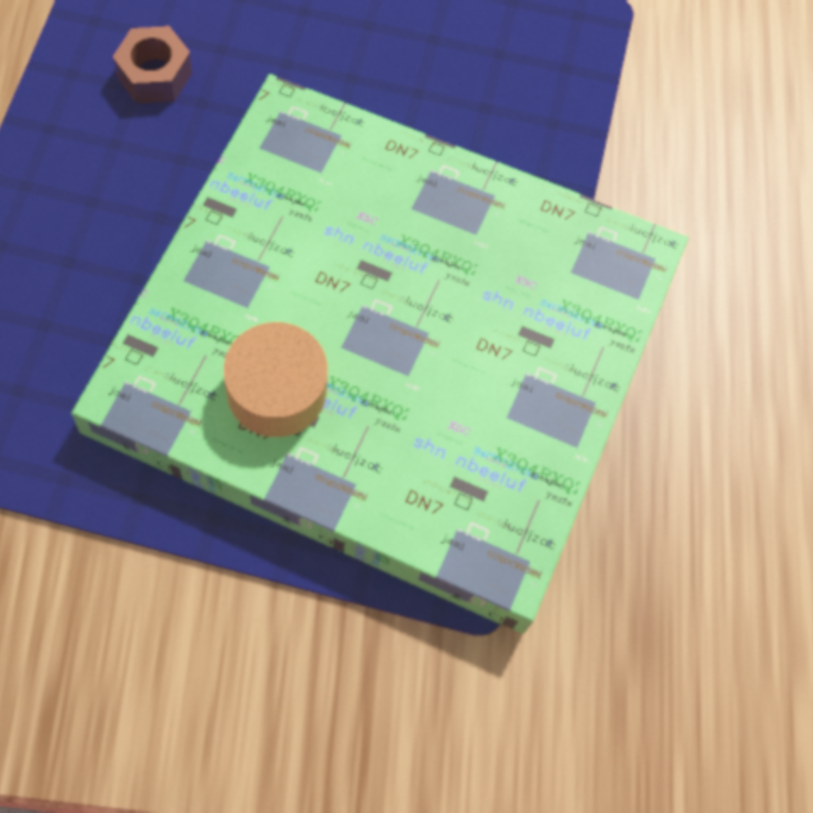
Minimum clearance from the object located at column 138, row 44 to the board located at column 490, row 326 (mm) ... 34 mm
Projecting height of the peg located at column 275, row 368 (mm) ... 18 mm
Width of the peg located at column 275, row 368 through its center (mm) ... 34 mm
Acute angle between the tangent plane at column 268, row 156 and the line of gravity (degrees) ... 90°
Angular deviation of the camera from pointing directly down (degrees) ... 23°
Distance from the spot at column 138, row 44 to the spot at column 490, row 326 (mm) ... 180 mm
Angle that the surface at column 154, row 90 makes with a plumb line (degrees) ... 1°
